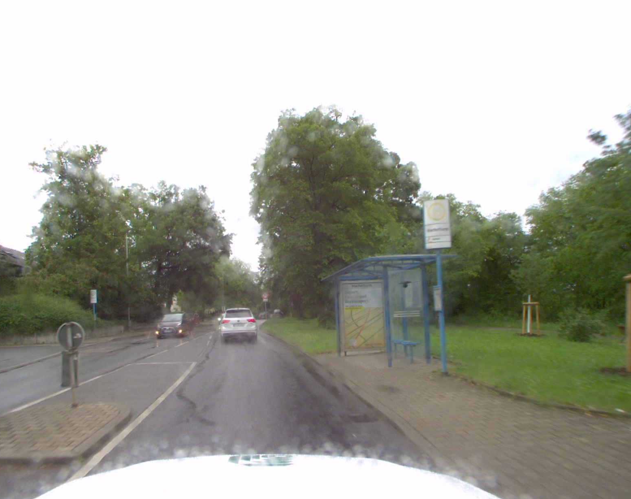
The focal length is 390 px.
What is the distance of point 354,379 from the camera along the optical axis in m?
7.57

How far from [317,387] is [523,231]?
44.5 meters

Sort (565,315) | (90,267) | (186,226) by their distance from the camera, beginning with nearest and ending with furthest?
1. (565,315)
2. (90,267)
3. (186,226)

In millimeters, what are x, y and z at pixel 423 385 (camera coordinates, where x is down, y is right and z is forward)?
(2301, 1793, 6824)

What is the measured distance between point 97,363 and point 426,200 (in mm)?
9975

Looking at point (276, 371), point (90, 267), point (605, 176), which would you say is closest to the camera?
point (605, 176)

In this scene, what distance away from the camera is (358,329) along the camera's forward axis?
1154 cm

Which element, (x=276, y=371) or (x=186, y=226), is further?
(x=186, y=226)

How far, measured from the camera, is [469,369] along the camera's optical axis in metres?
7.39

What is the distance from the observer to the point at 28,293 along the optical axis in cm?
2144

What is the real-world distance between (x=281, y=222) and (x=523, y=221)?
101 ft

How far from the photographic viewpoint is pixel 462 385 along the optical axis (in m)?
6.65

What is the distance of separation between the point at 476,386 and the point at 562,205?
352 cm

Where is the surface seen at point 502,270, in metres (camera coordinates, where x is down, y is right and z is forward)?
(2.74, 20.82, 49.05)

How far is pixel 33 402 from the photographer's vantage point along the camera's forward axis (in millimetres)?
5698

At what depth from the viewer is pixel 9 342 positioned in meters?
18.4

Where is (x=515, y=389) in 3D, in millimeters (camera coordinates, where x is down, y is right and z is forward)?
(2024, 2836, 5990)

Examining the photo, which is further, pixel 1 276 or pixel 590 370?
pixel 1 276

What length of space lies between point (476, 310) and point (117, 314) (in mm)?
40526

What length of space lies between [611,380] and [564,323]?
50.2ft

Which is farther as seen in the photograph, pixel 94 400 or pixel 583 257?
pixel 583 257

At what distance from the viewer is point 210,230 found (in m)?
45.0

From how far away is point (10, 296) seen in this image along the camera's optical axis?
1952 centimetres
